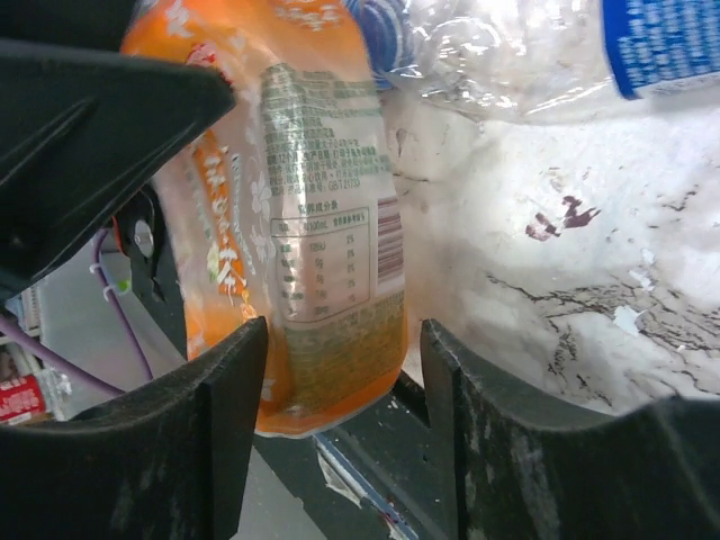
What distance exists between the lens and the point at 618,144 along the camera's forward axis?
0.119 metres

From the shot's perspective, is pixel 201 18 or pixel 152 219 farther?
pixel 152 219

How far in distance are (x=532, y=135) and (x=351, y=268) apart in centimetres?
6.9

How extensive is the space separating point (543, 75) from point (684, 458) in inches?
4.74

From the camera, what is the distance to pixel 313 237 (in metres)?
0.121

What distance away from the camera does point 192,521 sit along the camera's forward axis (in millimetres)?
85

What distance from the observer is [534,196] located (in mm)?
138

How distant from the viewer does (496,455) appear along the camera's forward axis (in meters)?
0.076

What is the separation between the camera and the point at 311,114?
11.7 cm

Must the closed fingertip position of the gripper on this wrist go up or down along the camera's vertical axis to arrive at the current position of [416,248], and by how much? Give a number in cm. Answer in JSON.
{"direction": "up", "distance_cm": 2.9}

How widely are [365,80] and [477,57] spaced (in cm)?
3.9

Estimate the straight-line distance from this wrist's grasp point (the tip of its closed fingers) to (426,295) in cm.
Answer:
4.1

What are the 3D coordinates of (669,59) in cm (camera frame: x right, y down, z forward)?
(6.2, -4.4, 8.9)

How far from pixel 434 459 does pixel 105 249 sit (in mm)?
384

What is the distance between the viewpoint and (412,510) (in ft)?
0.675

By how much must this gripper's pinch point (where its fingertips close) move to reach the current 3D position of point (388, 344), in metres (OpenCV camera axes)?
(0.014, 0.004, -0.004)

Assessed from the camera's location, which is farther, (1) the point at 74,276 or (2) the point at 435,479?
(1) the point at 74,276

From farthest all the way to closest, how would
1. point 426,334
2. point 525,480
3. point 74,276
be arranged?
1. point 74,276
2. point 426,334
3. point 525,480

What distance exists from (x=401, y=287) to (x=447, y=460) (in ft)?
0.175

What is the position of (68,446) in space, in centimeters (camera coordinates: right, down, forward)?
(-3.4, 2.0, 5.0)

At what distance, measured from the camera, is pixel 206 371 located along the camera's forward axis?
100 mm

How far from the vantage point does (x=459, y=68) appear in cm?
14.5

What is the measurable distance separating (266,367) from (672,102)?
134mm

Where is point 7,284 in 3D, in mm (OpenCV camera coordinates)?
(-98, 3, 120)

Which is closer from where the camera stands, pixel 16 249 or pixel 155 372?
pixel 16 249

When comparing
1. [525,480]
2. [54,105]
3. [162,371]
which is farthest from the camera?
[162,371]

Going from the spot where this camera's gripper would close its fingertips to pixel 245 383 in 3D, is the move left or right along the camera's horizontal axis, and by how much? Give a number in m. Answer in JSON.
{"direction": "left", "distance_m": 0.027}
